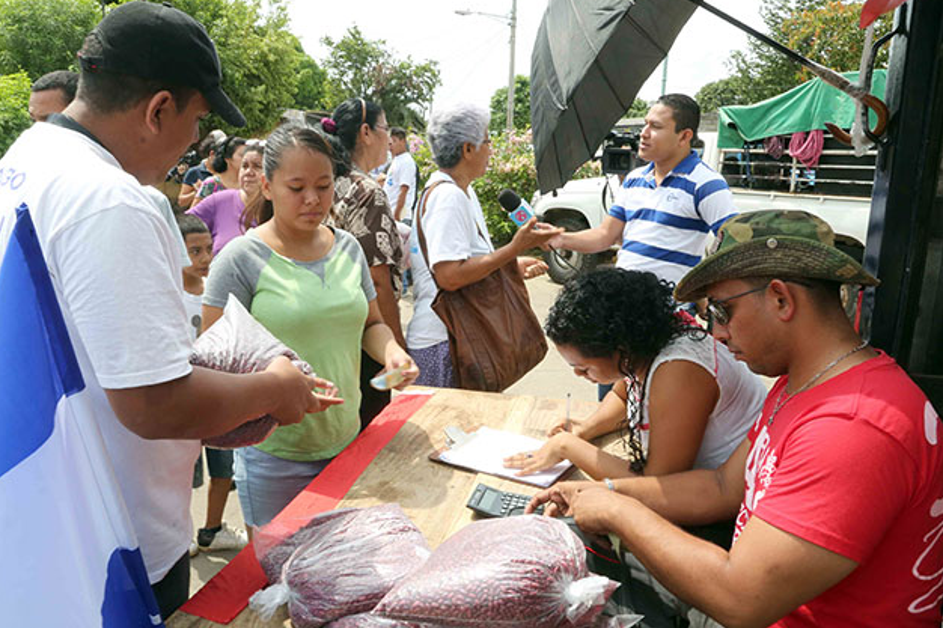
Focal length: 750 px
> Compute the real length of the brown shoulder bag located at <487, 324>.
I'd say 26.5 inches.
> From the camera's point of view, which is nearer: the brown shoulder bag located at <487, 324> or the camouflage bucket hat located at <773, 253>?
I'd say the camouflage bucket hat.
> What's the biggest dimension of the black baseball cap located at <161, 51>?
About 10.4 inches.
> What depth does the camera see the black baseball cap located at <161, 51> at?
Roughly 44.2 inches.
